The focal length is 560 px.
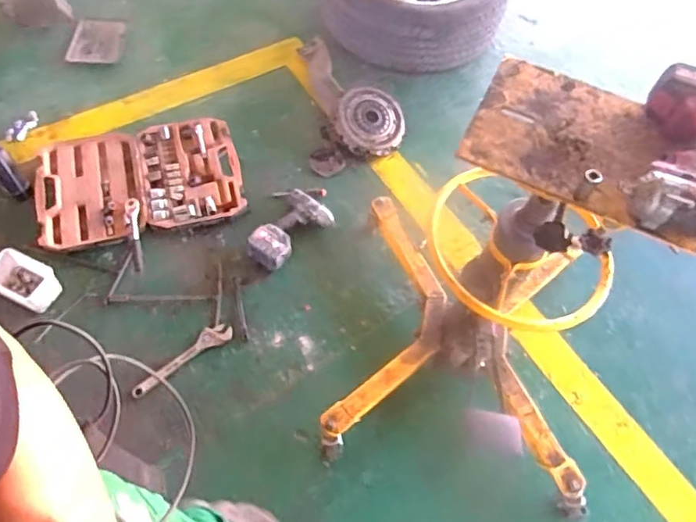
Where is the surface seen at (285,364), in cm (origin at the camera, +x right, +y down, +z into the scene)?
(-16.6, 27.3, 146.3)

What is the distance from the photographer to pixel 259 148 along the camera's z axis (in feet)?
5.815

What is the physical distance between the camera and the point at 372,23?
1846 mm

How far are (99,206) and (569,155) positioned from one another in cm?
125.1

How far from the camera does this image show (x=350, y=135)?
174.3cm

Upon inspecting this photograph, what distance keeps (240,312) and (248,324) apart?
1.76 inches

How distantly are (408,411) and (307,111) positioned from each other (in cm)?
99.9

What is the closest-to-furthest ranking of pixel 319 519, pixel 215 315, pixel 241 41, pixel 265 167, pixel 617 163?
pixel 617 163 < pixel 319 519 < pixel 215 315 < pixel 265 167 < pixel 241 41

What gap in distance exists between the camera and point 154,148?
1.640m

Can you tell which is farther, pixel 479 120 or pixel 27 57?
pixel 27 57

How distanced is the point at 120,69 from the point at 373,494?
61.82 inches

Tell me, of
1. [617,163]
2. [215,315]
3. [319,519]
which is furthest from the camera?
[215,315]

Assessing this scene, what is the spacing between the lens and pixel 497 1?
1859mm

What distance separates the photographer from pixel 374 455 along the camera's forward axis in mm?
1406

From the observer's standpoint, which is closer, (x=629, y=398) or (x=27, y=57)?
(x=629, y=398)

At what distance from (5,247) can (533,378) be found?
1.438m

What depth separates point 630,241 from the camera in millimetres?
1692

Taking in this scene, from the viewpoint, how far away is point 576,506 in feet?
4.156

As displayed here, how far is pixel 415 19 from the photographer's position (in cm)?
181.9

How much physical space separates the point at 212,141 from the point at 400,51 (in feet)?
2.278

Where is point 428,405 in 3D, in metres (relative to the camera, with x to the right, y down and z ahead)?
(0.203, 0.366, 1.414)

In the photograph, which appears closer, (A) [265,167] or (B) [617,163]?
(B) [617,163]

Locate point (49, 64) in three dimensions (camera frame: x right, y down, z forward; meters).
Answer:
(-0.989, -0.651, 1.817)
